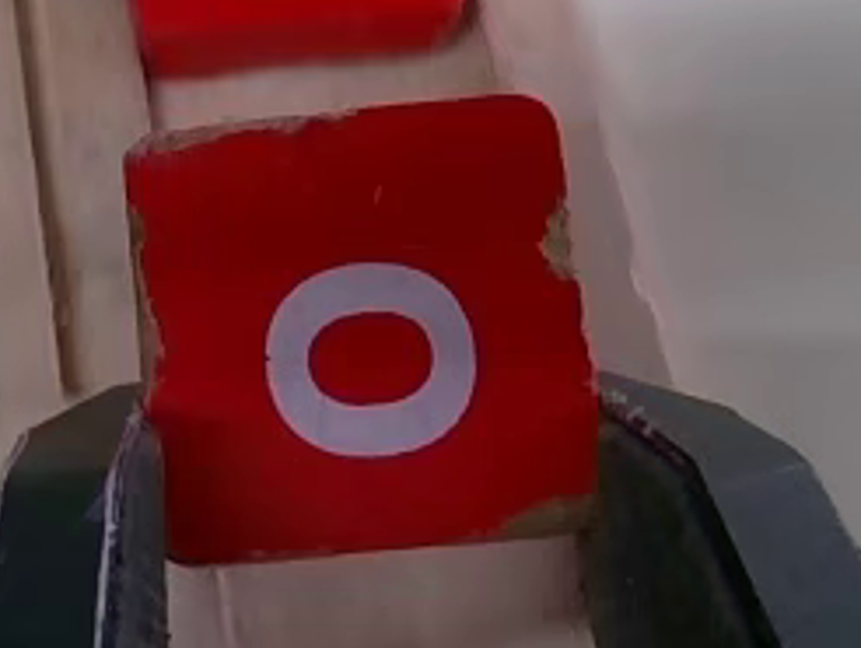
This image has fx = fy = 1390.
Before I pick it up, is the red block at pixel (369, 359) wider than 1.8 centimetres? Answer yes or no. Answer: Yes
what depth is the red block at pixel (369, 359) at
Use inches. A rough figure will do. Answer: 4 inches
